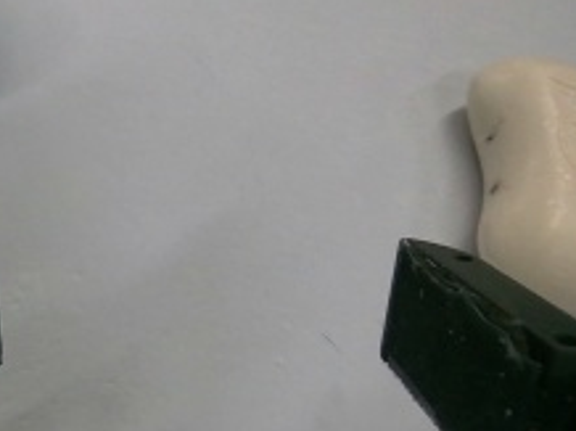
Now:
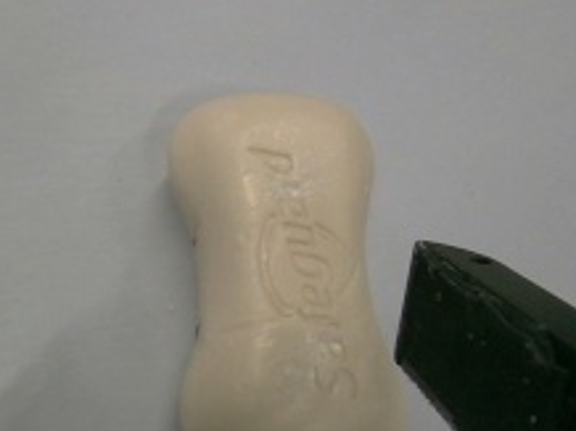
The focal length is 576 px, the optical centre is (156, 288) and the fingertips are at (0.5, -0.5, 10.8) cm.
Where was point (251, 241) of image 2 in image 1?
[553, 128]
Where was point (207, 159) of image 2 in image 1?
[518, 81]
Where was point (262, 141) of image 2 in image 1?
[558, 76]
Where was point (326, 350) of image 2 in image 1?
out of view
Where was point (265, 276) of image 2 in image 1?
[565, 148]
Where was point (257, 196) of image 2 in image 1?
[557, 104]
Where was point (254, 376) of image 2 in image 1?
[559, 204]
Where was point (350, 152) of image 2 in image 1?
out of view
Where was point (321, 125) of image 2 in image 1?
out of view
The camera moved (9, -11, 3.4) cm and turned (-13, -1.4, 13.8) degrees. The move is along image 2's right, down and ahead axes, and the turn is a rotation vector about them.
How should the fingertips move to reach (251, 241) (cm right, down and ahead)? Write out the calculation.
Match in image 1: (553, 128)
Lens distortion: small
With the camera's turn undone = (553, 128) rotated by (13, 1.4, -13.8) degrees = (549, -138)
Parallax in y = -138 − 241 = -379 px
Pixels from centre = -138 − 288 = -426 px
Depth = (focal length × move down − pixels from centre × move ahead) ÷ parallax = (576 × (-11) − (-426) × 3.4) ÷ (-379) = (-6336 − (-1448.4)) ÷ (-379) = -4887.6 ÷ (-379) = 12.9 cm
Right of the camera = (x − centre x) × depth ÷ focal length = (251 − 156) × 12.9 ÷ 576 = 2.1 cm
Down from the camera = (y − centre y) × depth ÷ focal length = (241 − 288) × 12.9 ÷ 576 = -1.1 cm
From the fingertips = (right, down, depth) − fingertips = (2.1, -1.1, 12.9) − (0.5, -0.5, 10.8) = (1.6, -0.6, 2.1) cm
Would the fingertips close on that exact spot? no
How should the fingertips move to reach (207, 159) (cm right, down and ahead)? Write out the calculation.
Match in image 1: (518, 81)
Lens distortion: small
With the camera's turn undone = (518, 81) rotated by (13, 1.4, -13.8) degrees = (504, -187)
Parallax in y = -187 − 159 = -346 px
Pixels from centre = -187 − 288 = -475 px
Depth = (focal length × move down − pixels from centre × move ahead) ÷ parallax = (576 × (-11) − (-475) × 3.4) ÷ (-346) = (-6336 − (-1615)) ÷ (-346) = -4721 ÷ (-346) = 13.6 cm
Right of the camera = (x − centre x) × depth ÷ focal length = (207 − 156) × 13.6 ÷ 576 = 1.2 cm
Down from the camera = (y − centre y) × depth ÷ focal length = (159 − 288) × 13.6 ÷ 576 = -3.0 cm
From the fingertips = (right, down, depth) − fingertips = (1.2, -3.0, 13.6) − (0.5, -0.5, 10.8) = (0.7, -2.5, 2.8) cm
Would the fingertips close on that exact spot? no
